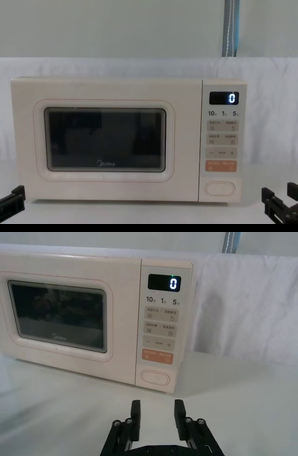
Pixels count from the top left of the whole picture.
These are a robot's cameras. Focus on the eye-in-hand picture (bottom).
which farther the surface at (83, 331) vs the surface at (282, 381)	the surface at (282, 381)
the orange key near (157, 356) depth	0.345 m
sensor-to-surface at (272, 327) distance	0.594 m
depth reading for the surface at (265, 343)	0.616 m
estimated depth of the surface at (116, 412)	0.326 m
camera range to the surface at (140, 304)	0.318 m
the surface at (107, 264) range from camera	0.307 m
